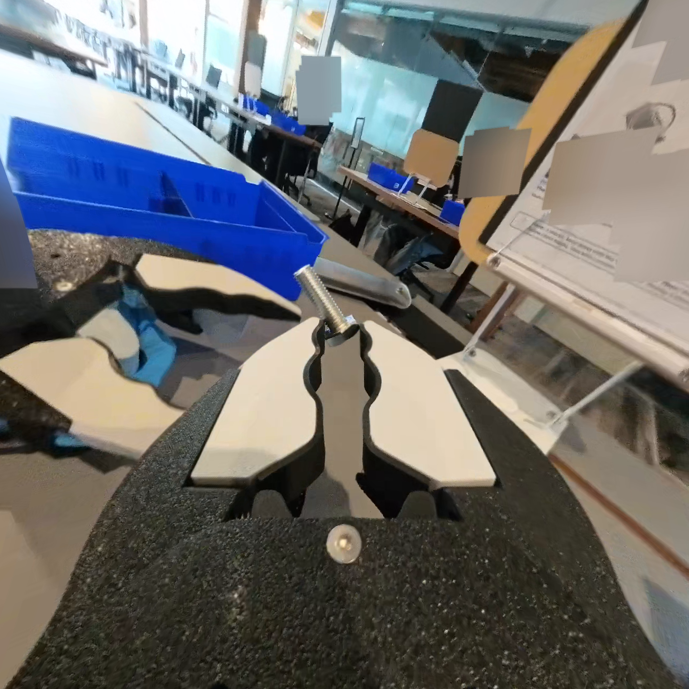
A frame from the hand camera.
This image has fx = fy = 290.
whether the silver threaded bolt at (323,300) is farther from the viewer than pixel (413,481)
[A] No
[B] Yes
B
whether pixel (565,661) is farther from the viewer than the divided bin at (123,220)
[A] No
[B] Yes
A
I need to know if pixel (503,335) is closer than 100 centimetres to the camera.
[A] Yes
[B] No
B
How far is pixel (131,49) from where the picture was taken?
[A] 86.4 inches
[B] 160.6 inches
B
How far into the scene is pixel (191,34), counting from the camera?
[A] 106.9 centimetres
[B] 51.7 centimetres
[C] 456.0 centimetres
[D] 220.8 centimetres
C
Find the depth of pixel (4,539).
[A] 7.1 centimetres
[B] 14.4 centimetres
B
